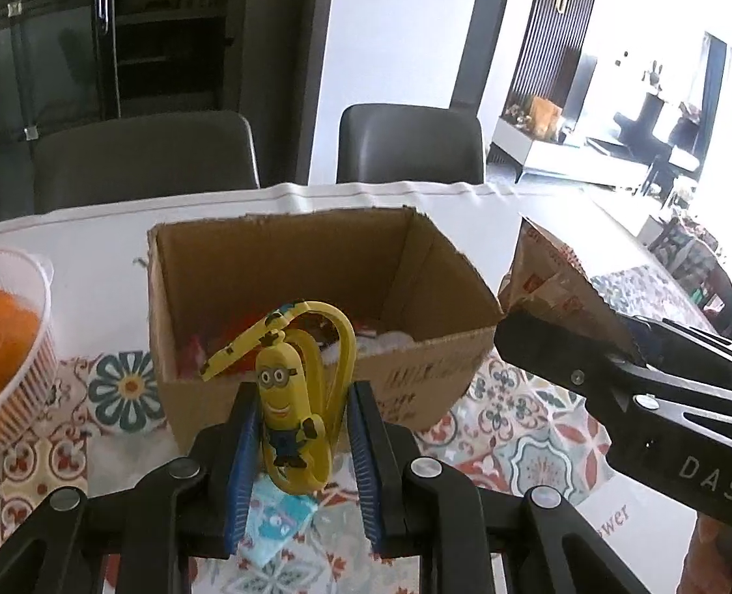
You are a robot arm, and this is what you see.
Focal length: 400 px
From where this photo was taken, how far away is the spot at [328, 538]? Report lengths in m. Format: JSON
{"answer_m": 0.28}

Along the viewing direction, how far away is the spot at [617, 148]? Report lengths in m. Format: JSON
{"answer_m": 3.06}

Is the spot at [146, 103] nearer to the point the photo was taken from than the spot at [431, 32]? Format: JSON
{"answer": false}

Say the depth of the spot at [9, 97]. Report lengths in m. Format: JSON
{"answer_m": 0.87}

